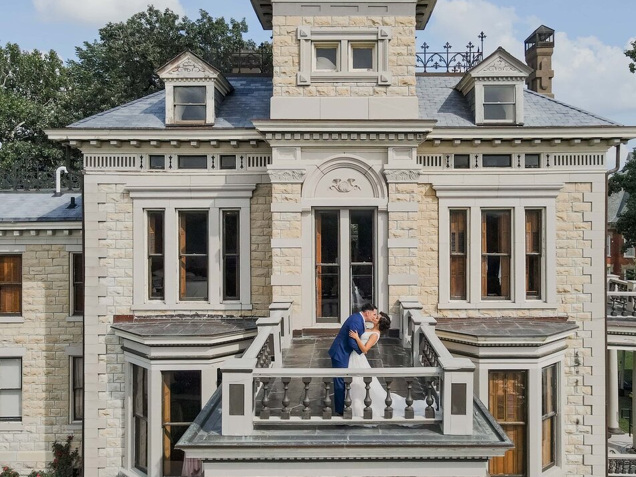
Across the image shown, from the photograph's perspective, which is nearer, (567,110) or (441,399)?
(441,399)

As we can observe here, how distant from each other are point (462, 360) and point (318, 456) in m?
2.35

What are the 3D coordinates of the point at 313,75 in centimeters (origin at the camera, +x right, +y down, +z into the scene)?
(-9, -383, 1270)

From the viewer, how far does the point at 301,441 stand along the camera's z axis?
7.40 meters

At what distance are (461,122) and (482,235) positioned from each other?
2865 mm

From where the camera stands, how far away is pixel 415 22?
12397 mm

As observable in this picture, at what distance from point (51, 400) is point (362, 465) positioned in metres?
12.0

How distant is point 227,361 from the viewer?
7.57m

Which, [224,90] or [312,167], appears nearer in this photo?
[312,167]

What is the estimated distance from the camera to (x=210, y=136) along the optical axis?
13063 millimetres

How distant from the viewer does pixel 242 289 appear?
13671mm

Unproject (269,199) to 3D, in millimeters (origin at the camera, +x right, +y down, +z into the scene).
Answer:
(-1177, -953, 13501)

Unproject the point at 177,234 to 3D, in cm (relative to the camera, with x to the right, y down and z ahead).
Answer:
(-344, -10, 1370)

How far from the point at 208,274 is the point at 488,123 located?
7.93 m

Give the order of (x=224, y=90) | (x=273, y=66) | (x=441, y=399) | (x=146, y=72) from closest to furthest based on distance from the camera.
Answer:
1. (x=441, y=399)
2. (x=273, y=66)
3. (x=224, y=90)
4. (x=146, y=72)

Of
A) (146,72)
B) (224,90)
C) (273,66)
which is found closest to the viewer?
(273,66)

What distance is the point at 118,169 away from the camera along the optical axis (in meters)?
13.5

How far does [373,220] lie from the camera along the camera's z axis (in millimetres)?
12801

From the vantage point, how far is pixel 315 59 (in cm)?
1283

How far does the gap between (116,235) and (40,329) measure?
471cm

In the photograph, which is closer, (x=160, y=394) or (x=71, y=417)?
(x=160, y=394)

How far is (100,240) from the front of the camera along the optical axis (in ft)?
44.9

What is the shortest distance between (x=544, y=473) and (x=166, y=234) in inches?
412
